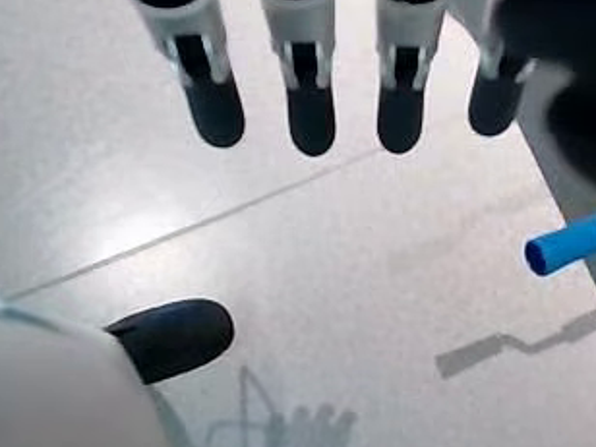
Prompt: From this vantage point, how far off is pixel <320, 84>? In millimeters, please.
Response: 187mm

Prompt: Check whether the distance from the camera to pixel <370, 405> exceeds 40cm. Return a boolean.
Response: True

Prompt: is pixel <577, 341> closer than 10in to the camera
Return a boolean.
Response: False

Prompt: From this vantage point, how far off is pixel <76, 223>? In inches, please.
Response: 25.1in

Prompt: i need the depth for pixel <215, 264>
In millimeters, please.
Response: 637mm

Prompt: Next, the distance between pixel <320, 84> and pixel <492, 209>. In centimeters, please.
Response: 54.3cm

